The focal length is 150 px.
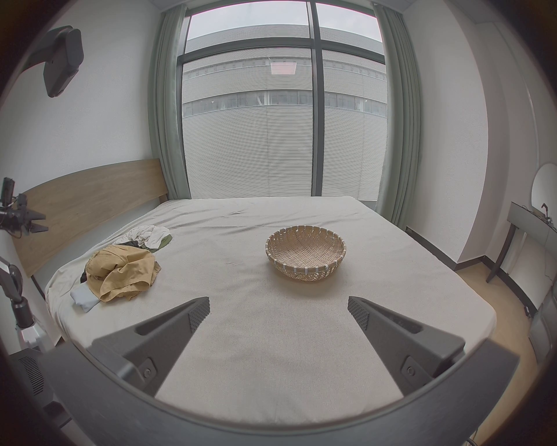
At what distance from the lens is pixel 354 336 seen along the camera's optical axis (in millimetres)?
264

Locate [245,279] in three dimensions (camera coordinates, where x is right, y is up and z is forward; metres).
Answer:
(-0.105, -0.177, 0.458)

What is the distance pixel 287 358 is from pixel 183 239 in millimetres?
702

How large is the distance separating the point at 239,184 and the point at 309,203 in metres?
0.768

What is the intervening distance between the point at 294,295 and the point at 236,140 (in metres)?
1.487

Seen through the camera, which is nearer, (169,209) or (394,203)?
(169,209)

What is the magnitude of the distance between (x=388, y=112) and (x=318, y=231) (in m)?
1.489

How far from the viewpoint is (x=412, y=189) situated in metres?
1.232

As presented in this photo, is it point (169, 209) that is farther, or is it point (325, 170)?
point (325, 170)

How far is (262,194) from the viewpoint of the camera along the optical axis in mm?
1558

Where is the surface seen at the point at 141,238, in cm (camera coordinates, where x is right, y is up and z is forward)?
(-70.9, -7.8, 61.0)

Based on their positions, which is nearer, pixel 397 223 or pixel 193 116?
pixel 193 116

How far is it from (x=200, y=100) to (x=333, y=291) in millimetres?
1935

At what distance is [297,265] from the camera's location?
0.509m

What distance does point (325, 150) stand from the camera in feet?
4.273

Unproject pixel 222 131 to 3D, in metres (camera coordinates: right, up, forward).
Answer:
(-0.562, 0.927, 1.320)

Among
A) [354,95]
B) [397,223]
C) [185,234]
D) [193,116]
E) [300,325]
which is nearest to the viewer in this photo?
[300,325]

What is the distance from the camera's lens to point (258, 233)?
2.414 feet

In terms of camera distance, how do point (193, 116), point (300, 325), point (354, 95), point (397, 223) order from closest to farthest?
1. point (300, 325)
2. point (354, 95)
3. point (193, 116)
4. point (397, 223)

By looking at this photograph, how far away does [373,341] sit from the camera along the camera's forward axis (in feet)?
0.201

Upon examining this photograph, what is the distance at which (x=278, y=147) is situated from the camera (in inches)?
55.06

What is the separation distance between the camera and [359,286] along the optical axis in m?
0.399

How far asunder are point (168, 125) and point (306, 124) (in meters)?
1.362
